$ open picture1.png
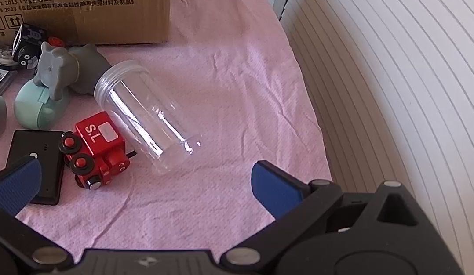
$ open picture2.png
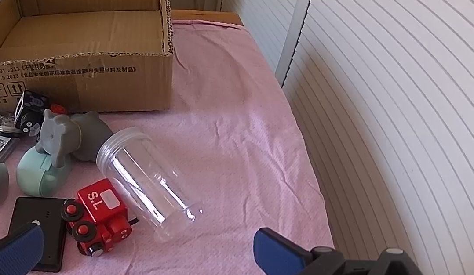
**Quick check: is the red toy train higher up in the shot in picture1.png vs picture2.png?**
Yes.

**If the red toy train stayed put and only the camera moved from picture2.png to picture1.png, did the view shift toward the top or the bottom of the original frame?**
The bottom.

